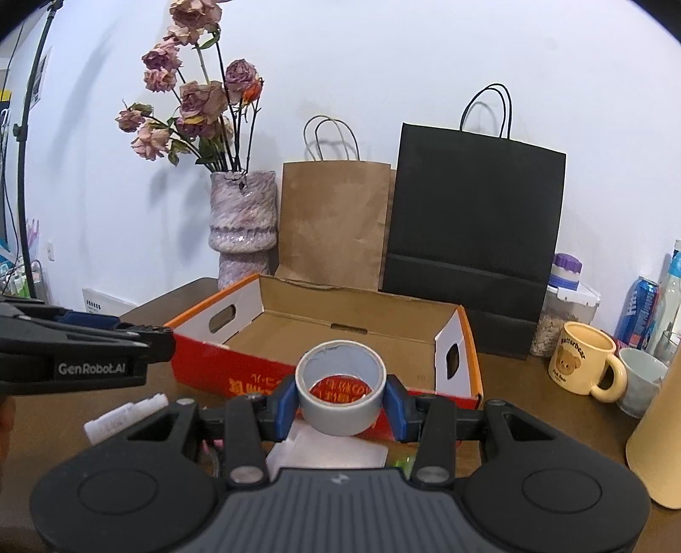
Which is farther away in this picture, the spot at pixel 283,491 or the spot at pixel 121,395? spot at pixel 121,395
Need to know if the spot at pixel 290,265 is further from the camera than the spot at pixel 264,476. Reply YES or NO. YES
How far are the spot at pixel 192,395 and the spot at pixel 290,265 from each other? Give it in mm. 334
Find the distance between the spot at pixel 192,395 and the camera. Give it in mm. 319
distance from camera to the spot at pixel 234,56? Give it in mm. 516
